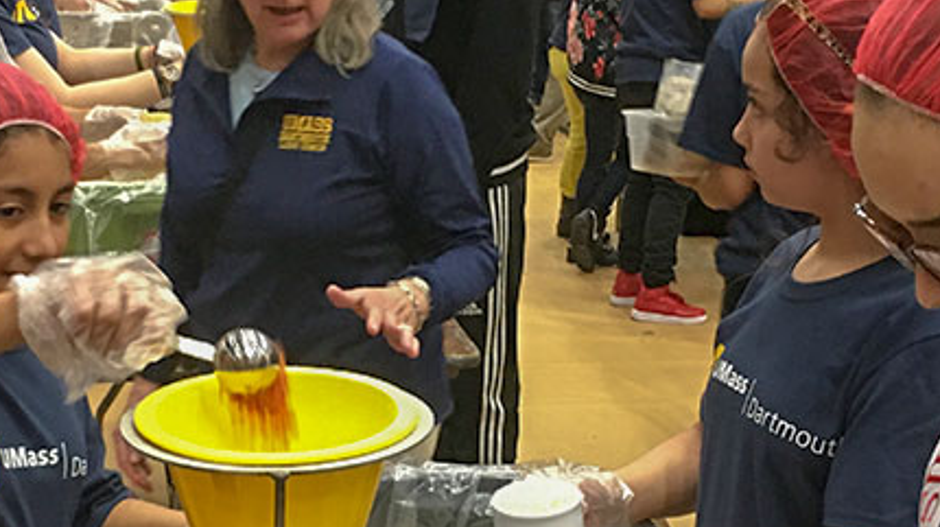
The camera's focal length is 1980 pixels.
Using depth, how far is the spot at (840, 313) from the yellow funnel at pixel (311, 484)? [inches]
Roughly 19.4 inches
Could you figure out which of the spot at (840, 313) and the spot at (927, 200) is farther away?
The spot at (840, 313)
What's the straight distance from the spot at (927, 200) over to the spot at (917, 92)? [inches]
Roughly 2.4 inches
Need depth of the yellow funnel at pixel (311, 484) from the camera. [inches]
Roughly 49.5 inches
Where along the depth axis is the spot at (927, 55), counting from the camera? [inches]
Roughly 43.3 inches
Quick one: depth of the spot at (917, 92)? [inches]
Roughly 43.7 inches
